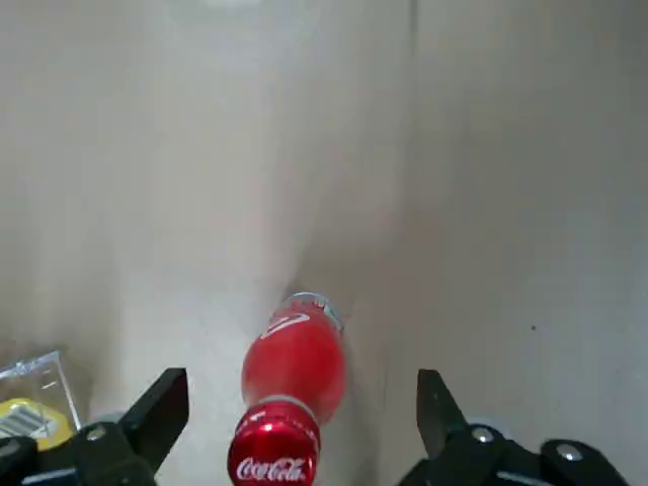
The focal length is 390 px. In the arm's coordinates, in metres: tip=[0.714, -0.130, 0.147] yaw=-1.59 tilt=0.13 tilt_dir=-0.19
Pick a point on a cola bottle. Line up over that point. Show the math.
Cola bottle: at (294, 374)
Going straight down, the gripper lands at: (305, 376)
Offset right in the image: about -0.004 m
Offset up in the image: about 0.002 m
Image right, in the arm's axes = (cos(yaw), sin(yaw)) = (cos(-1.59), sin(-1.59)) = (-0.019, -1.000)
Image up, in the arm's axes = (-sin(yaw), cos(yaw)) = (1.000, -0.019)
Move = offset right * image right + offset up * image up = -0.004 * (-0.019, -1.000) + 0.002 * (1.000, -0.019) = (0.002, 0.004) m
New position = tip + move = (0.714, -0.130) + (0.002, 0.004) = (0.716, -0.126) m
Length of the move = sqrt(0.002^2 + 0.004^2) = 0.004 m
Lined up before moving (within 0.02 m)? 0.004 < 0.02, so yes
